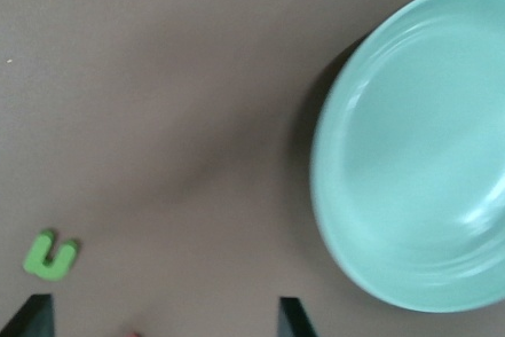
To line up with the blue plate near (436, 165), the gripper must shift right.
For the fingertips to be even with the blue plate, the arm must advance 11.5 centimeters.
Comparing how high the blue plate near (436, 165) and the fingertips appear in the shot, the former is higher.
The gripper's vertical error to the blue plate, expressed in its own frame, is 3.7 centimeters up.
